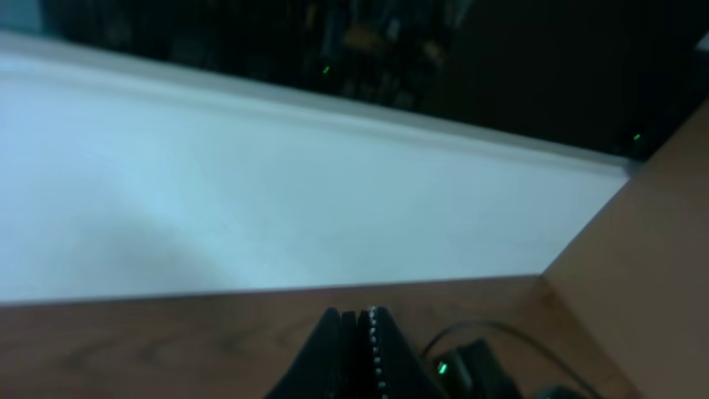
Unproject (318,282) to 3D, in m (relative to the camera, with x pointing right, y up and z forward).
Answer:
(-0.077, -0.164, 0.722)

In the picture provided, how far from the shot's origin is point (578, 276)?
95.8 cm

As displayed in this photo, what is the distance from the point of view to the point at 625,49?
2.528ft

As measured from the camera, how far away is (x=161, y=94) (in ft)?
1.300

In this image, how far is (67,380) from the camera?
0.467m

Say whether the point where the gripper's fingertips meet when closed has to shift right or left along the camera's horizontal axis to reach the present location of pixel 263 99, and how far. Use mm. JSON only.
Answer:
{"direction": "left", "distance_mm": 116}

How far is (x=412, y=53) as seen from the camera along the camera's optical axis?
736mm

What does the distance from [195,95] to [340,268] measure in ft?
1.410

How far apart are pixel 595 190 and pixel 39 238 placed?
1061 mm

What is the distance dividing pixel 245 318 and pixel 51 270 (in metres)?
0.287

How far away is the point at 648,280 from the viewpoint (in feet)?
2.678

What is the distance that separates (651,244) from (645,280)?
0.284 ft

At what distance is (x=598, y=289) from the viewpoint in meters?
0.911

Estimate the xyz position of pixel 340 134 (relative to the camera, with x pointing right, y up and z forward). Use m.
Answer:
(-0.023, 0.092, 0.511)

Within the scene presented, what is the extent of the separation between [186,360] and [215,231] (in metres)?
0.198

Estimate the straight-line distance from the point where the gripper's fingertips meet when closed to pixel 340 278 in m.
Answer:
0.661

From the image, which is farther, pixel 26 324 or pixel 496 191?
pixel 496 191

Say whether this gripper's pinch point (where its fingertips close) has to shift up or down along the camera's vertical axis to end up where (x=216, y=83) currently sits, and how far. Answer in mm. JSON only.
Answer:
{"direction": "up", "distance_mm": 174}

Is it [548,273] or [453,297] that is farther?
[548,273]

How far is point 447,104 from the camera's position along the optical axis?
0.746 metres

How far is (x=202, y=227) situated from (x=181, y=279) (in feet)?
0.402

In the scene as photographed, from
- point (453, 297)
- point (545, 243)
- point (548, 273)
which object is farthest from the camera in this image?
point (548, 273)

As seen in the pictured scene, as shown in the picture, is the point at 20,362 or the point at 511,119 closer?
the point at 20,362

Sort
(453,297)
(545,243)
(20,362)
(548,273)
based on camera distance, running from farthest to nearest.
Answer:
1. (548,273)
2. (545,243)
3. (453,297)
4. (20,362)

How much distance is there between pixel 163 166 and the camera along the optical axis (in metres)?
0.456

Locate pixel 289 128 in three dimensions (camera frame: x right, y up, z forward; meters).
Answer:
(-0.089, 0.095, 0.477)

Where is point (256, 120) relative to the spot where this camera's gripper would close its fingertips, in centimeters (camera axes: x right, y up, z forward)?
(-12.6, 13.4, 35.8)
